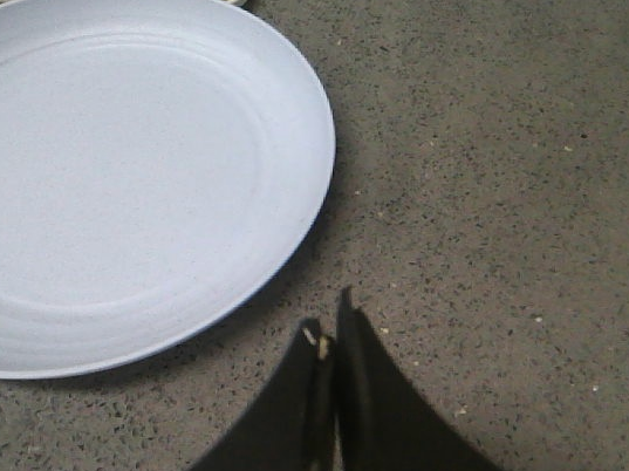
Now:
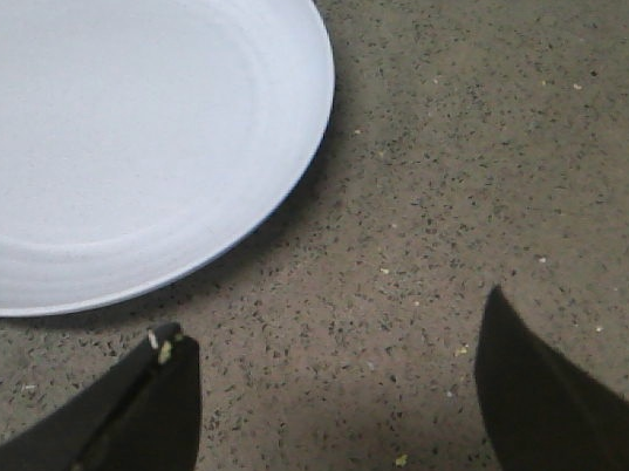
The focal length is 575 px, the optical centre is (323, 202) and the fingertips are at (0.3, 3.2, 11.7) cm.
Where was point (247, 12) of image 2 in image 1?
[252, 78]
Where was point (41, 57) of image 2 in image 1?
[55, 122]
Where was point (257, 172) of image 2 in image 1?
[260, 234]
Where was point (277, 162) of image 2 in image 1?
[279, 223]
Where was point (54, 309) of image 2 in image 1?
[64, 372]
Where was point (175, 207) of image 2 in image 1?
[180, 268]
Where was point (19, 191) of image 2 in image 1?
[31, 253]
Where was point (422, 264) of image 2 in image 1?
[421, 323]
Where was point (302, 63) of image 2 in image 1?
[304, 128]
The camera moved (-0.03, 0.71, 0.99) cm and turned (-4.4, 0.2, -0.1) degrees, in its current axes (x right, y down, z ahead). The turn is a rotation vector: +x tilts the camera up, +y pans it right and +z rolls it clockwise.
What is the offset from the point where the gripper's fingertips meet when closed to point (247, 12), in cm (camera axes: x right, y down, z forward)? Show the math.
In image 1: (252, 78)
Lens distortion: small
Corrected for the turn = (252, 78) rotated by (4.4, -0.2, 0.1) degrees = (249, 31)
Parallax in y = 31 - 12 = 19 px
Pixels from centre = 31 - 202 = -171 px
Depth = (focal length × move down - pixels from centre × move ahead) / parallax = (575 × 0.71 - (-171) × 0.99) / 19 = (408.25 - (-169.29)) / 19 = 577.54 / 19 = 30.4 cm
Right of the camera = (x - centre x) × depth / focal length = (247 - 323) × 30.4 / 575 = -4.0 cm
Down from the camera = (y - centre y) × depth / focal length = (12 - 202) × 30.4 / 575 = -10.0 cm
Offset = (right, down, depth) - fingertips = (-4.0, -10.0, 30.4) - (0.3, 3.2, 11.7) = (-4.3, -13.2, 18.7) cm
Between the fingers? no
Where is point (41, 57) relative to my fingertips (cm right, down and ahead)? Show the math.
In image 1: (55, 122)
Lens distortion: small, but the parallax is too slight for a reliable depth
Estimated depth ≈ 29.1 cm
Right of the camera ≈ -14.1 cm
Down from the camera ≈ -7.2 cm
Offset = (right, down, depth) - fingertips = (-14.1, -7.2, 29.1) - (0.3, 3.2, 11.7) = (-14.4, -10.4, 17.4) cm
Between the fingers? no
